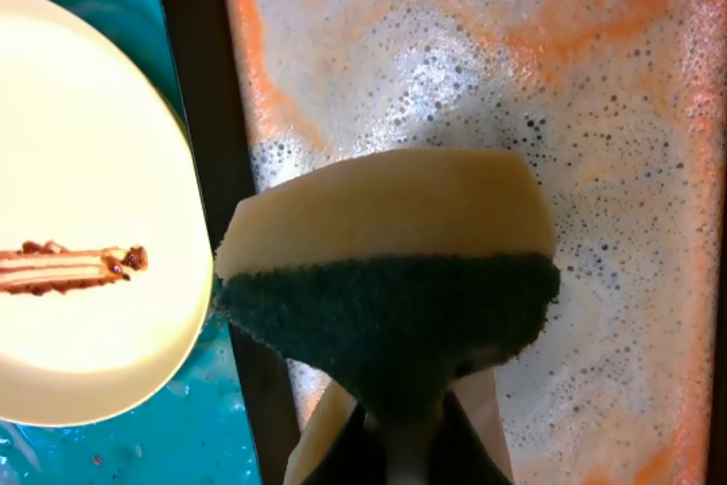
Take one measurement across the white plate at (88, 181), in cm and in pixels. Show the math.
Actual size ≈ 17.7 cm
Opposite edges: (95, 31), (95, 419)
Apparent size = 419 - 31 = 388 px
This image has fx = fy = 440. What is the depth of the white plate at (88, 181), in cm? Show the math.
Distance from the camera = focal length · actual size / apparent size = 440 · 17.7 / 388 = 20.1 cm
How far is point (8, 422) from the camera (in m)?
0.231
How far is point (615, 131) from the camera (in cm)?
15.8
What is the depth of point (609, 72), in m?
0.153
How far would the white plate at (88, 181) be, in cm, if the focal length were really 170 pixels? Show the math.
Distance from the camera = focal length · actual size / apparent size = 170 · 17.7 / 388 = 7.8 cm
